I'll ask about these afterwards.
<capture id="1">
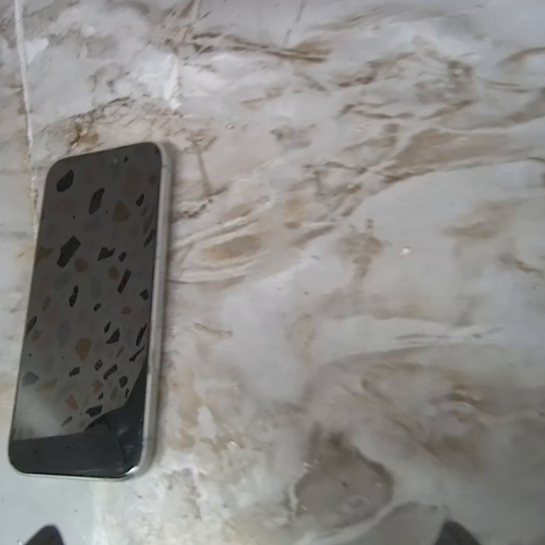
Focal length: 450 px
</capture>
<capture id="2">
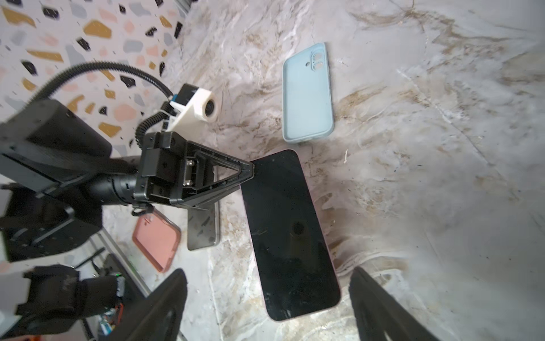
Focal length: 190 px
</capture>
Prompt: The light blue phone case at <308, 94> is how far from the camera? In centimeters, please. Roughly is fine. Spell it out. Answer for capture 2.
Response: twenty-nine centimetres

